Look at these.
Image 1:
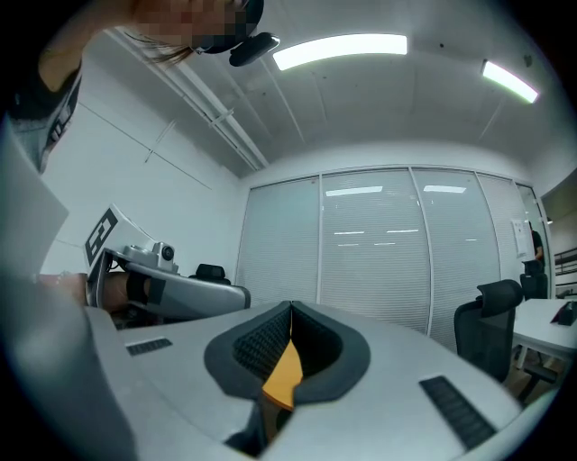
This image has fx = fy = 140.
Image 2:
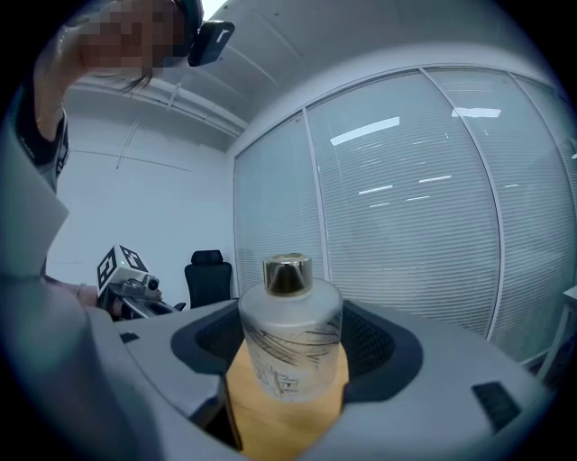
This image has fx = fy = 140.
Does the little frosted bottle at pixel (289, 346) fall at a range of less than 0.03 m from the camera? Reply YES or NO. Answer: NO
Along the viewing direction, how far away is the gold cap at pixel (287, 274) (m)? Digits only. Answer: 0.07
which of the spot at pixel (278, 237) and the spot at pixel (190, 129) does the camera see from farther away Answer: spot at pixel (190, 129)
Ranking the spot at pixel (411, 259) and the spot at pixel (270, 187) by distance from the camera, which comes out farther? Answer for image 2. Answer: spot at pixel (270, 187)
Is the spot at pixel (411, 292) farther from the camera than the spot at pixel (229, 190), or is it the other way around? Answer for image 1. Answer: spot at pixel (229, 190)
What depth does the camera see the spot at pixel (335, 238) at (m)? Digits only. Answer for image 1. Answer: 1.34
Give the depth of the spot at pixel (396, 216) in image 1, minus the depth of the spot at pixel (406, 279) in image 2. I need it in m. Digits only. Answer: 0.57
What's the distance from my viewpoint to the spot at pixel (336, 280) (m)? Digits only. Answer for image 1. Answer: 1.23
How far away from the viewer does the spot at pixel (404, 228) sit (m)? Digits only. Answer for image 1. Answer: 1.10
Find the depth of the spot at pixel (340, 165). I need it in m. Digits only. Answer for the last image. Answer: 0.83
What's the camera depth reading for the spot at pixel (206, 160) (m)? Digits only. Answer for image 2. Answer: 1.56
